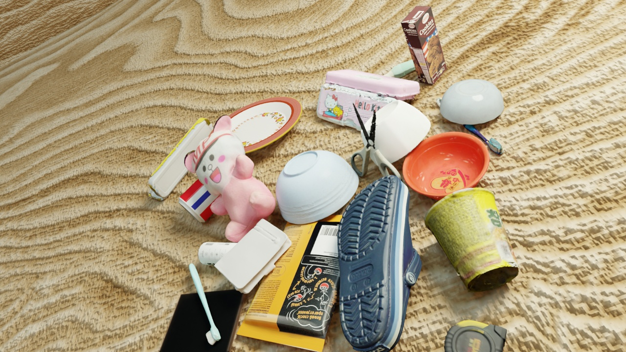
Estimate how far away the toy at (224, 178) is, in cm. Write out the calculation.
Edges: (203, 139), (254, 226)
Actual size parallel to the image plane ≈ 18.4 cm
Apparent size = sqrt((254 - 203)^2 + (226 - 139)^2) = 101 px
Focal length ≈ 450 px
Depth = focal length * actual size / apparent size = 450 * 18.4 / 101 = 82.0 cm
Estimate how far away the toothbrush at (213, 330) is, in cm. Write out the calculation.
Edges: (190, 263), (214, 342)
Actual size parallel to the image plane ≈ 13.6 cm
Apparent size = sqrt((214 - 190)^2 + (342 - 263)^2) = 83 px
Depth = focal length * actual size / apparent size = 450 * 13.6 / 83 = 73.7 cm
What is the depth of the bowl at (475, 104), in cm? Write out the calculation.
Edges: (438, 102), (504, 102)
Actual size parallel to the image plane ≈ 11.4 cm
Apparent size = 504 - 438 = 66 px
Depth = focal length * actual size / apparent size = 450 * 11.4 / 66 = 77.7 cm
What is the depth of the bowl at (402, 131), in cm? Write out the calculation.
Edges: (376, 148), (417, 109)
Actual size parallel to the image plane ≈ 9.8 cm
Apparent size = sqrt((417 - 376)^2 + (148 - 109)^2) = 57 px
Depth = focal length * actual size / apparent size = 450 * 9.8 / 57 = 77.4 cm
